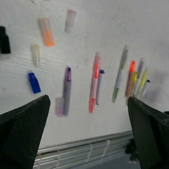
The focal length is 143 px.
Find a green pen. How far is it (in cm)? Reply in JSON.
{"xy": [120, 74], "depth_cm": 33.4}
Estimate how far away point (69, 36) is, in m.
0.23
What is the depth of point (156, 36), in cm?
35.3
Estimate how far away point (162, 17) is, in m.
0.34
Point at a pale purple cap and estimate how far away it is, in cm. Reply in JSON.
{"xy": [70, 20], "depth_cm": 22.2}
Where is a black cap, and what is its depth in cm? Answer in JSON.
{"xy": [4, 40], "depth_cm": 18.0}
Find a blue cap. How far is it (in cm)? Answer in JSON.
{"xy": [34, 83], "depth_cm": 22.4}
